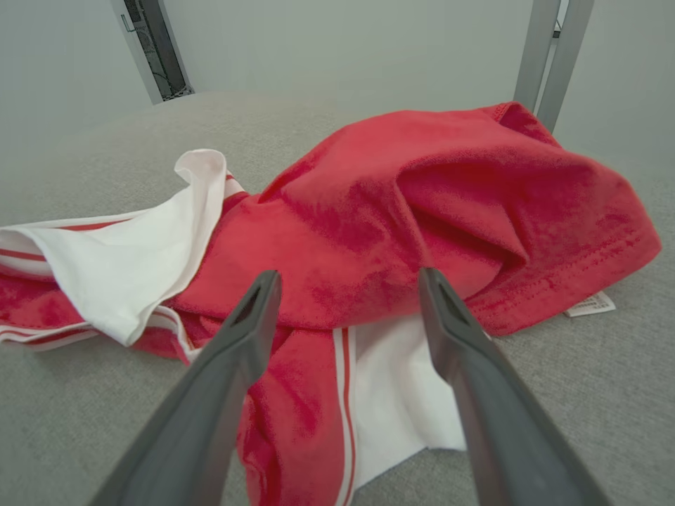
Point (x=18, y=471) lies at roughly 0.157m from the camera.
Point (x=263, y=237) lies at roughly 0.179m from the camera.
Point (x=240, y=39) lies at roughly 0.855m from the camera.
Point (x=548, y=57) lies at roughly 0.523m from the camera.
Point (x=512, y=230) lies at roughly 0.148m from the camera.
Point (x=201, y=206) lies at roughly 0.197m from the camera.
